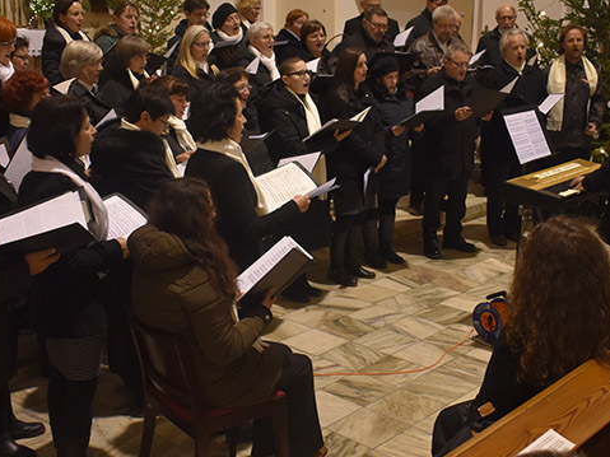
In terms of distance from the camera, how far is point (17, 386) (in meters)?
4.79

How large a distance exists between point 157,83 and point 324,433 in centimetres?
209

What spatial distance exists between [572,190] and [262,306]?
2.91m

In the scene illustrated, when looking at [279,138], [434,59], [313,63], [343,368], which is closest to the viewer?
[343,368]

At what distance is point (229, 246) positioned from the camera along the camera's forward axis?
4753 mm

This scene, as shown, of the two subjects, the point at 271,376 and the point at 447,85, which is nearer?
the point at 271,376

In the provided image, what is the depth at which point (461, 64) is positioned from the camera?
7.07 metres

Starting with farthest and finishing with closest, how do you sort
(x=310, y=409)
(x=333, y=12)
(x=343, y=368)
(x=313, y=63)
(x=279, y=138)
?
(x=333, y=12) → (x=313, y=63) → (x=279, y=138) → (x=343, y=368) → (x=310, y=409)

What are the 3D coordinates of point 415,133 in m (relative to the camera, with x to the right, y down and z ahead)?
(0.93, -0.80, 7.33)

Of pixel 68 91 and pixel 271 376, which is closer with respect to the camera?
pixel 271 376

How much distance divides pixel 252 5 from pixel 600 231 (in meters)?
4.66

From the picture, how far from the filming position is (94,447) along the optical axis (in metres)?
4.17

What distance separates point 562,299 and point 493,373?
363mm

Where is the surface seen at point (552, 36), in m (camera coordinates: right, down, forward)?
(2.33, -1.82, 8.30)

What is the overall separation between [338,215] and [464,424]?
3400 mm

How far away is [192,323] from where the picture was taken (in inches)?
127

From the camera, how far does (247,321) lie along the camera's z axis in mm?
3381

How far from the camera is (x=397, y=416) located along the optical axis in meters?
4.58

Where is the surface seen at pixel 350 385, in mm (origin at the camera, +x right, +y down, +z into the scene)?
(259, 886, 4944)

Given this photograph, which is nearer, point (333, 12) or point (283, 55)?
point (283, 55)

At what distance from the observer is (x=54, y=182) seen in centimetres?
337

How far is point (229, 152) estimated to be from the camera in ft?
14.9

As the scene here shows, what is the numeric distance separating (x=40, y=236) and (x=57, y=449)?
1.19m
